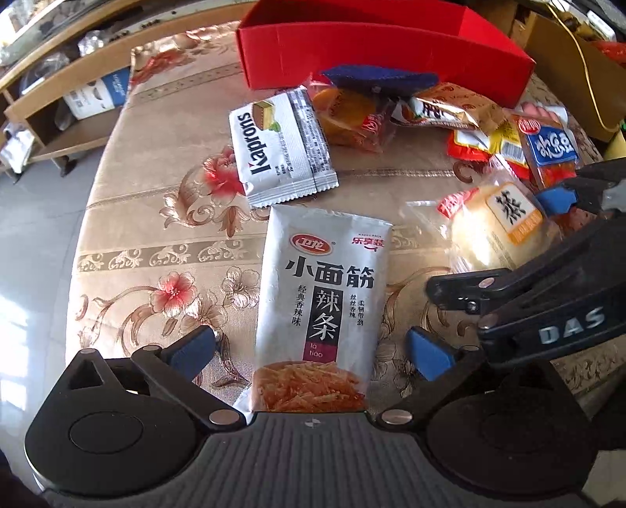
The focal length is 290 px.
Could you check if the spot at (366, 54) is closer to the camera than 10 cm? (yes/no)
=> no
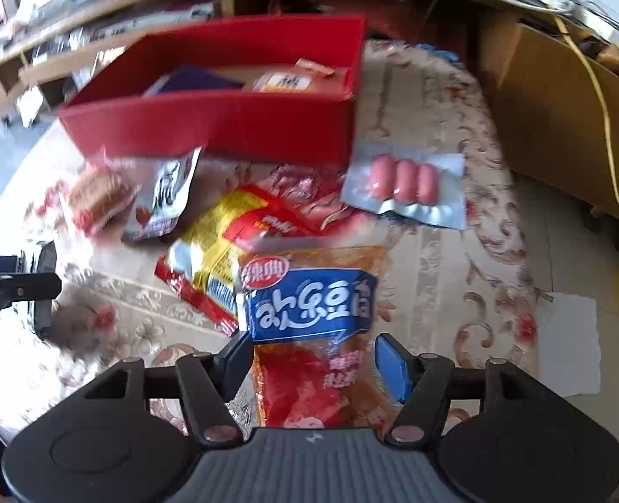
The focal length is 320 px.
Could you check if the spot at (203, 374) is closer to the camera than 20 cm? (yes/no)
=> yes
